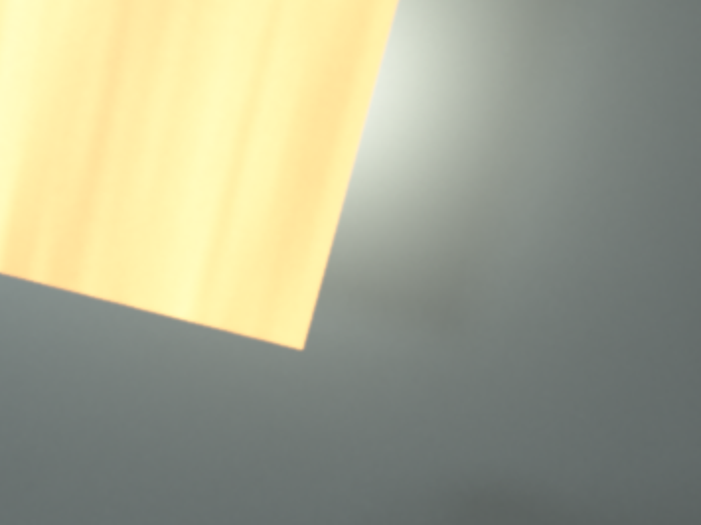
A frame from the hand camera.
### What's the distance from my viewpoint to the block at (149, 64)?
10 cm

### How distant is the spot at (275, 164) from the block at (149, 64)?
2 cm

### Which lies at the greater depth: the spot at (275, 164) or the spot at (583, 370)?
the spot at (583, 370)

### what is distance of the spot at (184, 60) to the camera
10 cm

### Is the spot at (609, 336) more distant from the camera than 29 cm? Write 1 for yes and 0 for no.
0

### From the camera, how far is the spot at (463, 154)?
15 cm

